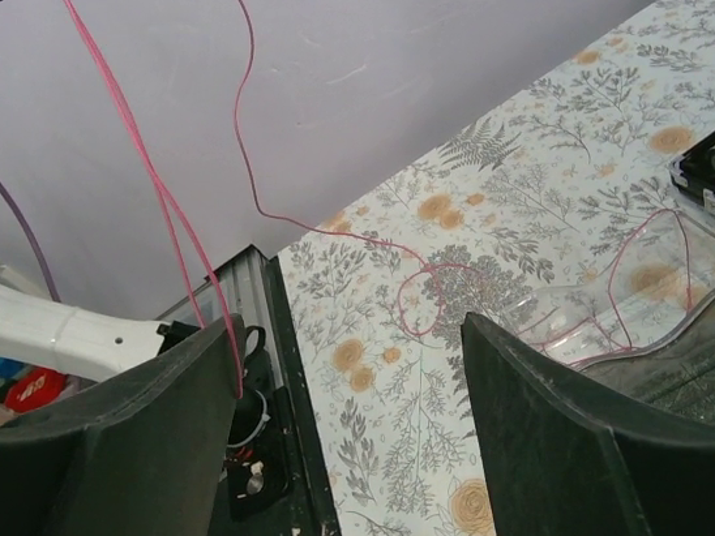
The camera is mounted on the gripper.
1. Now determine: the spot at pixel (99,265) or the spot at pixel (643,37), which is farther from the camera?
spot at pixel (99,265)
2. Which would the camera see as farther away: the spot at pixel (561,209) or the spot at pixel (346,29)?
spot at pixel (346,29)
3. Where along the depth axis is the spot at pixel (52,166), counting from the camera? Measure in cm.
66.2
4. Does the gap between the lens and the spot at pixel (452,202) exceed 150 cm?
nope
